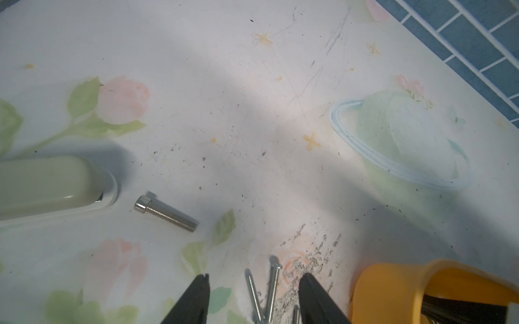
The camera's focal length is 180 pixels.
[request] how far left or right do the fingers have to go to be in line with the screw located at 145,206
Reply in plain English.
[reply] Probably 8.2 cm to the left.
[request] Is the screw located at 145,206 beyond where the jaws end up after a 3 cm advance along their pointing direction?
[reply] yep
